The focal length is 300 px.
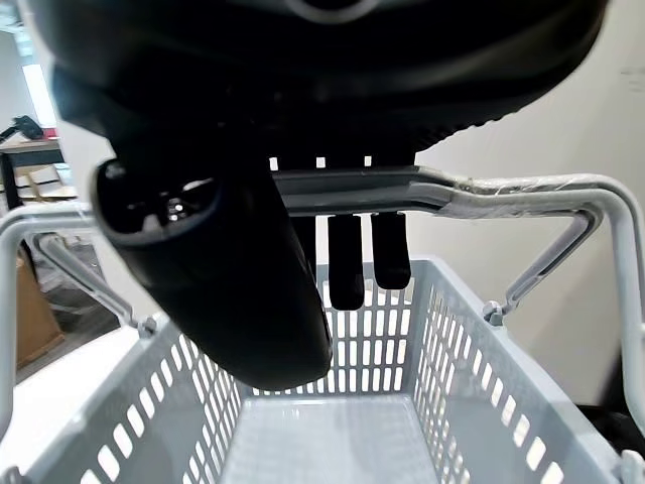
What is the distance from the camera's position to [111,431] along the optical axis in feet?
0.621

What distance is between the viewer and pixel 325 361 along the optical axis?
83mm

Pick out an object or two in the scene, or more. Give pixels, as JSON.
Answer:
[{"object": "grey basket", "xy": [332, 444]}]

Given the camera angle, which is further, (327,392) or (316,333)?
(327,392)

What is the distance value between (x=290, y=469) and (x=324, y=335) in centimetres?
33.1

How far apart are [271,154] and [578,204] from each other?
10.1 cm

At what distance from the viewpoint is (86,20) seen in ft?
0.132

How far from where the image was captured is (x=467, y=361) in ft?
0.825

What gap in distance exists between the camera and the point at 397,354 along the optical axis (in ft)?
1.259

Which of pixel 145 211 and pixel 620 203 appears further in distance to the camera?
pixel 620 203

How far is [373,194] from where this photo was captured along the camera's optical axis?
94 mm

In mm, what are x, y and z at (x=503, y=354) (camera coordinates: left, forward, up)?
(-121, 202, -68)

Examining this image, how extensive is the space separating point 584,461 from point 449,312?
14.8cm

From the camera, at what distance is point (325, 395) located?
41.1 cm

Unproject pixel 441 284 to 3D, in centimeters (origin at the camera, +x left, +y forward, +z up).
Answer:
(-11.9, 30.2, -3.3)

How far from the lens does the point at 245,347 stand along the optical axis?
0.067 m

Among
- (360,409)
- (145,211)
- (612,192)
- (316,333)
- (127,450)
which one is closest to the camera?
(145,211)

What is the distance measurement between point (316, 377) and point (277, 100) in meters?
0.069
